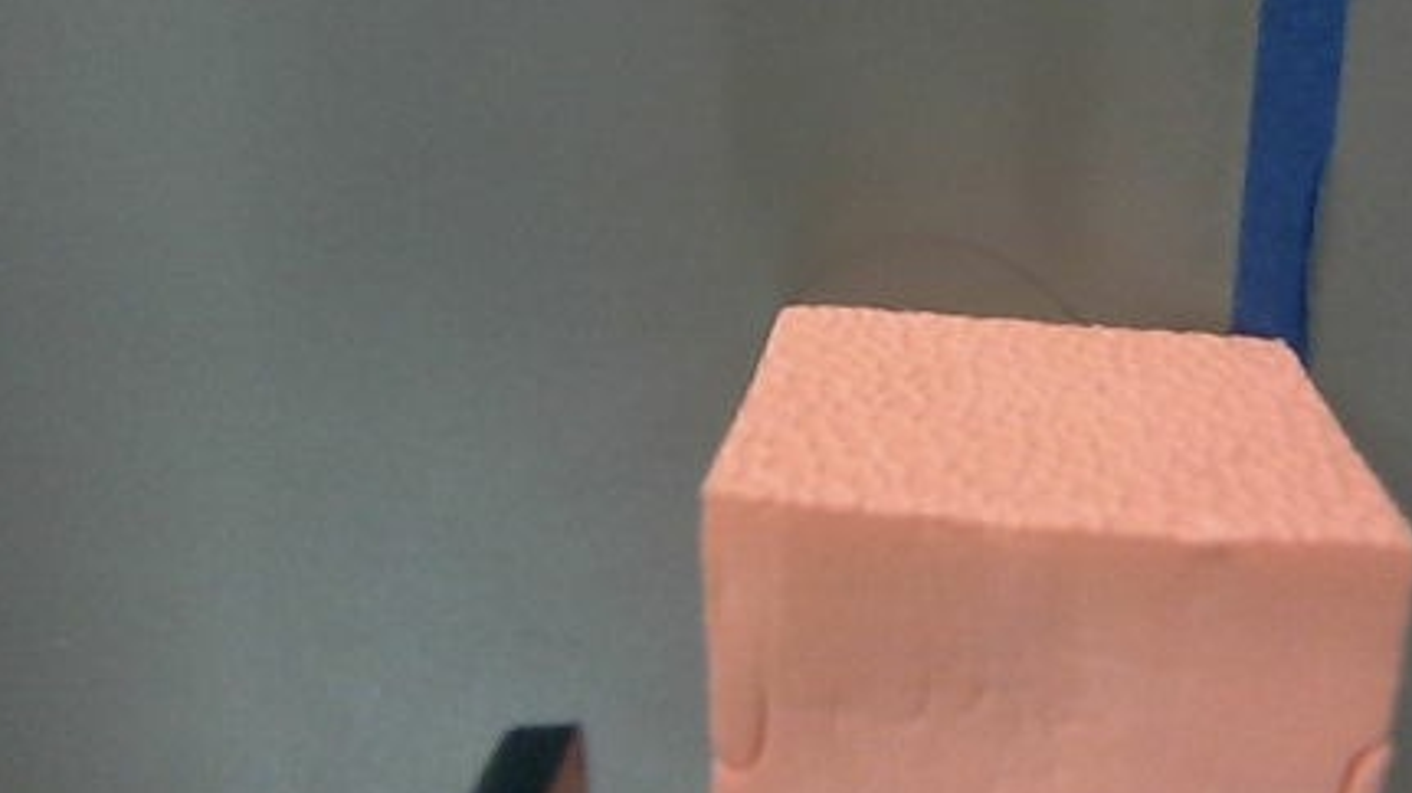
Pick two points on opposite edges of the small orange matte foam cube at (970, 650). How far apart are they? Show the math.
Physical span ≈ 5.6 cm
Endpoints: (712, 650), (1400, 650)
Apparent span = 1400 − 712 = 688 px
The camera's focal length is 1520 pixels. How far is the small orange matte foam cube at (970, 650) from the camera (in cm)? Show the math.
Depth = focal length × physical span / apparent span = 1520 × 5.6 / 688 = 12.4 cm
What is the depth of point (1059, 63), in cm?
17.5
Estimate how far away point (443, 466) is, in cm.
18.7
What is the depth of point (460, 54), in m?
0.18
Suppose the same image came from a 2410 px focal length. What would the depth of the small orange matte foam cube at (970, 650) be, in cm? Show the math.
Depth = focal length × physical span / apparent span = 2410 × 5.6 / 688 = 19.6 cm
